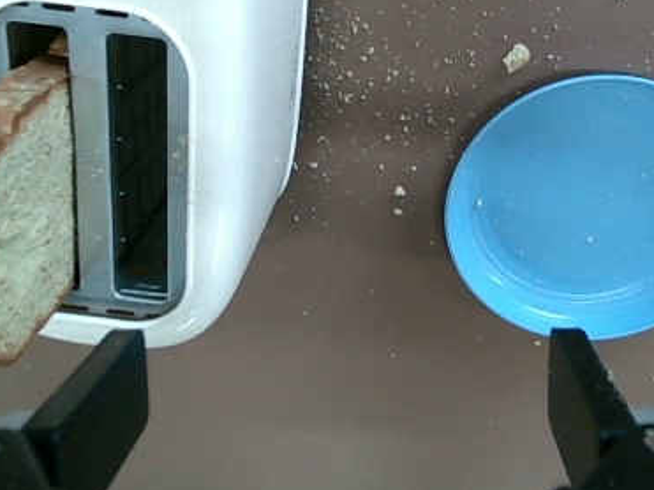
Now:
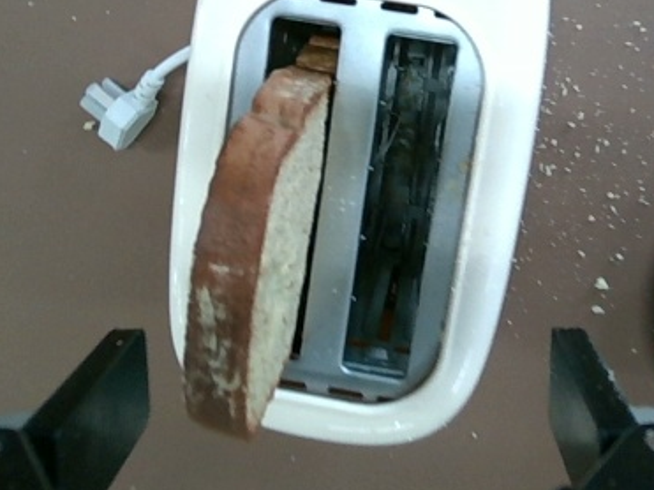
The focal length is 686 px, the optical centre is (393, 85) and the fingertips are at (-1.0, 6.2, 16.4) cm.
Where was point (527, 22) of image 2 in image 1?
[221, 21]
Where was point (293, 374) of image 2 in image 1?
[76, 300]
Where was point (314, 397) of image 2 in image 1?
[94, 317]
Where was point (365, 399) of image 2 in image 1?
[136, 316]
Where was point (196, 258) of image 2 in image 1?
out of view
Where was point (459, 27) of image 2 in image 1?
[162, 29]
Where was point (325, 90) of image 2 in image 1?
[55, 86]
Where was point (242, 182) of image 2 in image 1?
out of view
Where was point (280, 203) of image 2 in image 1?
out of view
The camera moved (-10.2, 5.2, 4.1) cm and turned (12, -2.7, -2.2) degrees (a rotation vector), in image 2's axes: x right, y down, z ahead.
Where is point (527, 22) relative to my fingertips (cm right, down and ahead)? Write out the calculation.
Same point in image 1: (221, 21)
Lens distortion: small
Corrected for the turn = (221, 21) rotated by (-12, 2.7, 2.2) degrees = (255, 159)
Parallax in x = 255 − 527 = -272 px
Pixels from centre = 255 − 393 = -138 px
Depth = (focal length × move right − pixels from centre × move ahead) ÷ parallax = (686 × (-10.2) − (-138) × 4.1) ÷ (-272) = (-6997.2 − (-565.8)) ÷ (-272) = -6431.4 ÷ (-272) = 23.6 cm
Right of the camera = (x − centre x) × depth ÷ focal length = (527 − 393) × 23.6 ÷ 686 = 4.6 cm
Down from the camera = (y − centre y) × depth ÷ focal length = (22 − 85) × 23.6 ÷ 686 = -2.2 cm
Offset = (right, down, depth) − fingertips = (4.6, -2.2, 23.6) − (-1.0, 6.2, 16.4) = (5.6, -8.4, 7.2) cm
Is that point where the fingertips would close? no
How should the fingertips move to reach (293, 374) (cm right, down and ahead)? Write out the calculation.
Same point in image 1: (76, 300)
Lens distortion: small
Corrected for the turn = (76, 300) rotated by (-12, 2.7, 2.2) degrees = (76, 451)
Parallax in x = 76 − 293 = -217 px
Pixels from centre = 76 − 393 = -317 px
Depth = (focal length × move right − pixels from centre × move ahead) ÷ parallax = (686 × (-10.2) − (-317) × 4.1) ÷ (-217) = (-6997.2 − (-1299.7)) ÷ (-217) = -5697.5 ÷ (-217) = 26.3 cm
Right of the camera = (x − centre x) × depth ÷ focal length = (293 − 393) × 26.3 ÷ 686 = -3.8 cm
Down from the camera = (y − centre y) × depth ÷ focal length = (374 − 85) × 26.3 ÷ 686 = 11.1 cm
Offset = (right, down, depth) − fingertips = (-3.8, 11.1, 26.3) − (-1.0, 6.2, 16.4) = (-2.8, 4.9, 9.9) cm
Is that point where the fingertips would close? no
